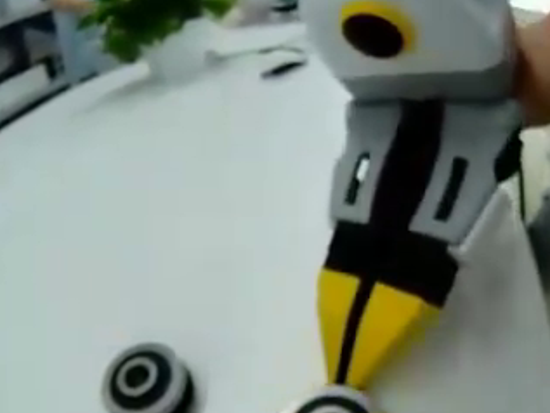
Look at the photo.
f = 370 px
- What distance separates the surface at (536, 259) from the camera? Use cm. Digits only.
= 20.6
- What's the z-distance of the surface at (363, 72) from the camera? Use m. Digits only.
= 0.139
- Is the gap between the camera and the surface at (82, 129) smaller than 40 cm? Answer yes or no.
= No
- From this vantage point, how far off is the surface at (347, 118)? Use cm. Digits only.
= 17.2
